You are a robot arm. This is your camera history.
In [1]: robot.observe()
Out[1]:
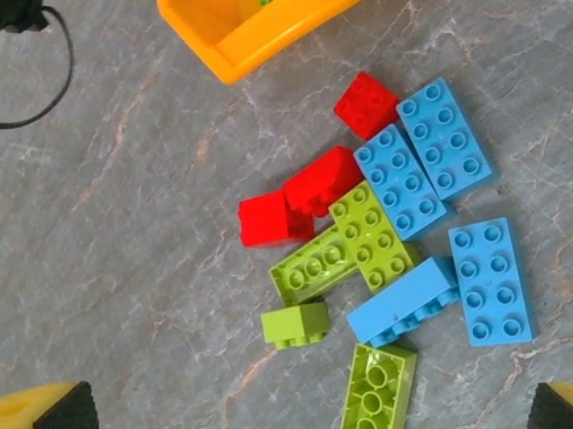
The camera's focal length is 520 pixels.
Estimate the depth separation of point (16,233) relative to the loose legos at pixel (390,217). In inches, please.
11.6 inches
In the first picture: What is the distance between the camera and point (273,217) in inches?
13.2 inches
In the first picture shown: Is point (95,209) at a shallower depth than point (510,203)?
No
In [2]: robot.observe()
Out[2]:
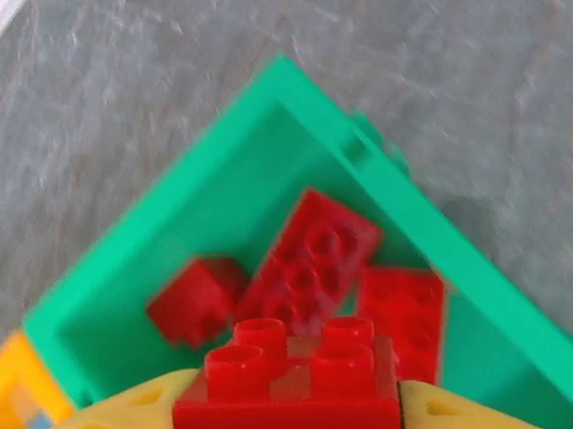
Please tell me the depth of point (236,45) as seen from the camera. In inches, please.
9.2 inches
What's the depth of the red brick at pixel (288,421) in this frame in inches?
2.5 inches
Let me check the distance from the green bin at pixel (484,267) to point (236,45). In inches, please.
6.2 inches
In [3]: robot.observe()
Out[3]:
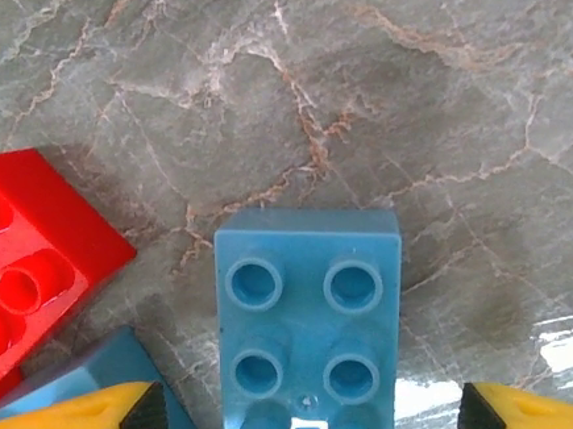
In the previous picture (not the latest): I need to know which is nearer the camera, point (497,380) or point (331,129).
Point (331,129)
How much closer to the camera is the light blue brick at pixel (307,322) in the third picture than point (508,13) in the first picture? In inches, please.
7.6 inches
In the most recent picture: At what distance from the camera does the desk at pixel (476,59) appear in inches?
3.7 inches
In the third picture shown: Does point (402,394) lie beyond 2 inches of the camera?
Yes
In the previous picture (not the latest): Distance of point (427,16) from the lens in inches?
8.1 inches
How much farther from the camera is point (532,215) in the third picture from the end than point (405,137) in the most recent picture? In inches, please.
6.8 inches
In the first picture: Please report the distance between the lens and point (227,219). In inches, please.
15.8 inches
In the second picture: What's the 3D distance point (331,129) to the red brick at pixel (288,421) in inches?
3.5 inches
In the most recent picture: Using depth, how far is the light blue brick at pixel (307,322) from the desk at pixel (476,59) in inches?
2.3 inches
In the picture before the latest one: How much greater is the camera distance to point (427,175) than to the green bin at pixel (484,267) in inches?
3.2 inches
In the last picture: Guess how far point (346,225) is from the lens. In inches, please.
3.6 inches
